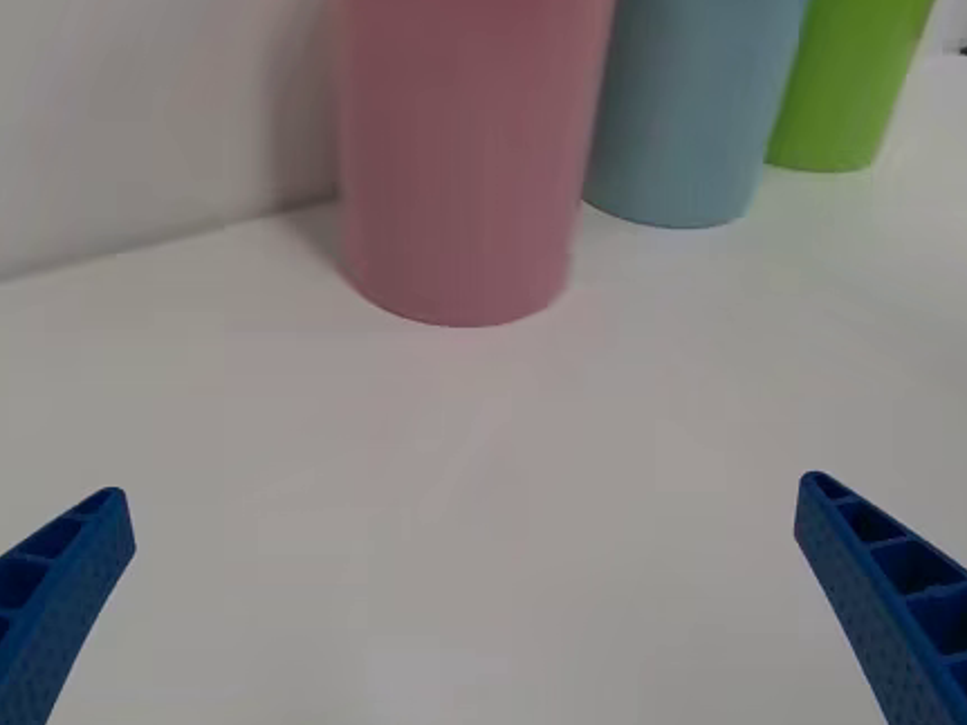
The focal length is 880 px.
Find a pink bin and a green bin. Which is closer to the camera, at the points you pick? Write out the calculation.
Pink bin: at (472, 106), depth ~ 45.7 cm
Green bin: at (862, 16), depth ~ 66.2 cm
Depths: 45.7 < 66.2
Answer: pink bin
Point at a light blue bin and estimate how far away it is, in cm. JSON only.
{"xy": [698, 52], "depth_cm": 57.6}
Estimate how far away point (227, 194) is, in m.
0.607
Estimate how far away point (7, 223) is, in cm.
53.7
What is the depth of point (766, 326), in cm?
54.8
